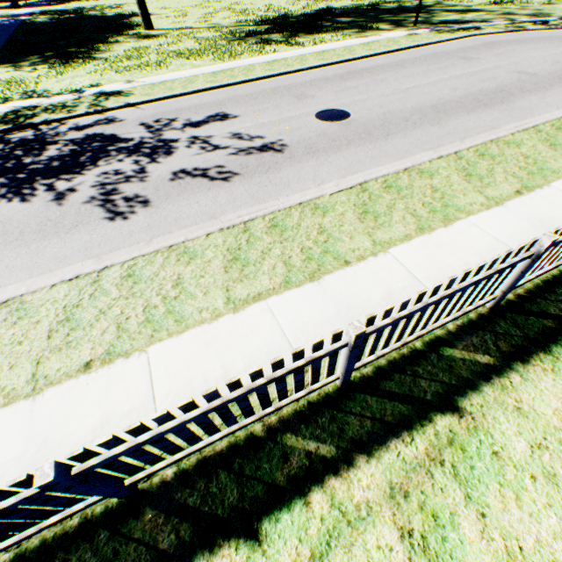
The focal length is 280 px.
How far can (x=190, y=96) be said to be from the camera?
11.1 metres

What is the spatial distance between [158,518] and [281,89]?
1287 centimetres

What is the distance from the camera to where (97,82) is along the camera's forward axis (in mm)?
13273

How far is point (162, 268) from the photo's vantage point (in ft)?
15.7

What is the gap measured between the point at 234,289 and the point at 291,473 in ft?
8.31

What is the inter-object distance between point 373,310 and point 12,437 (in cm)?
464

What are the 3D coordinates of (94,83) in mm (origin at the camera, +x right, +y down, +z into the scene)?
(-8705, -9197, 13109)

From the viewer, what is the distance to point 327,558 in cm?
247

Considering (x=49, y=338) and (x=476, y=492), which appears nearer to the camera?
(x=476, y=492)

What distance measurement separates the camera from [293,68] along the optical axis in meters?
12.3

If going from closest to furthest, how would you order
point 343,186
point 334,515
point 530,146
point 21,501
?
1. point 21,501
2. point 334,515
3. point 343,186
4. point 530,146

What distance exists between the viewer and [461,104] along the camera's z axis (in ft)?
29.1

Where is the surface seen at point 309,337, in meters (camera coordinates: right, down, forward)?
(0.38, 0.76, 3.78)

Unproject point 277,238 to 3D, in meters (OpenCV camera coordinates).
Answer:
(-0.07, -0.78, 5.12)

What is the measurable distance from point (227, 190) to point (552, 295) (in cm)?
613

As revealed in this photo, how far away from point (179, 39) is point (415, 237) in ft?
75.4

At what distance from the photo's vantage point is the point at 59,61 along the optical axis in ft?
55.3

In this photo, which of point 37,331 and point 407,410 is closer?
point 407,410

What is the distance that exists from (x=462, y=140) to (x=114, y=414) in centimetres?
946

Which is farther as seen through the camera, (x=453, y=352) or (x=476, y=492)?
(x=453, y=352)

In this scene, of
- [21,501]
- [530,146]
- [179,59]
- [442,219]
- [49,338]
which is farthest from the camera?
[179,59]

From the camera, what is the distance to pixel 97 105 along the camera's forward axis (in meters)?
10.7

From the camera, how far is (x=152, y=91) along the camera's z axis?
1141 centimetres
